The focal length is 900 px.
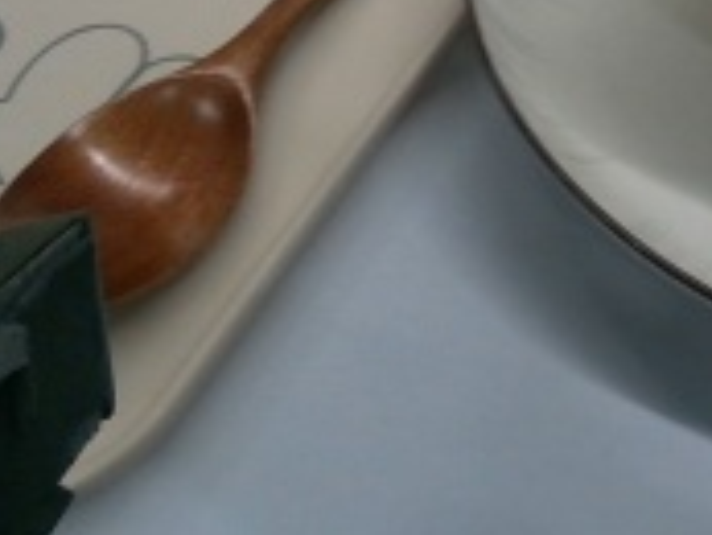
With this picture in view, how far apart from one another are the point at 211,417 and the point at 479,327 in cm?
5.4

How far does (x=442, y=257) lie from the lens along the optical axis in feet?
0.618

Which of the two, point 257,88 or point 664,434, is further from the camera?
point 257,88

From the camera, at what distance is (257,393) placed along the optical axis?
0.179 m

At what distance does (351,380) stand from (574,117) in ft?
0.238

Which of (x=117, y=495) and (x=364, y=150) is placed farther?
(x=364, y=150)

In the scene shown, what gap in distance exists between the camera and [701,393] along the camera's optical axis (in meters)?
0.169

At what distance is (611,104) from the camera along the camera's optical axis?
0.630 feet

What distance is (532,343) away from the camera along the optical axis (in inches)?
6.99

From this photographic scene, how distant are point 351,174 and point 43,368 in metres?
0.121

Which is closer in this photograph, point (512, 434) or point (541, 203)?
point (512, 434)

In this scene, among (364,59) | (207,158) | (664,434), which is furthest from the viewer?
(364,59)

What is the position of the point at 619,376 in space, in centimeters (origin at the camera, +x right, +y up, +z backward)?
(5.2, -2.1, -17.2)

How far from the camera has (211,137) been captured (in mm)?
191

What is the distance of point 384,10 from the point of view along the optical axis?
0.716ft

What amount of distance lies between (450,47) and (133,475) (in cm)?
11.7

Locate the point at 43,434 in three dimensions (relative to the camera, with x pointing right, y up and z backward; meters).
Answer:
(-0.026, -0.014, -0.080)

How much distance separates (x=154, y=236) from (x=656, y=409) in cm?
10.2

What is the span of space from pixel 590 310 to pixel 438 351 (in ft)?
0.105

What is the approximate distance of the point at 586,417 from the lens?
0.556 ft

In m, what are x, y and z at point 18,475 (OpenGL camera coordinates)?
(-0.027, -0.016, -0.077)

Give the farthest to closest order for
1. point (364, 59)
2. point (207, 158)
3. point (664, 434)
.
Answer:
point (364, 59)
point (207, 158)
point (664, 434)

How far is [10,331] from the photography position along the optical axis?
0.247 feet
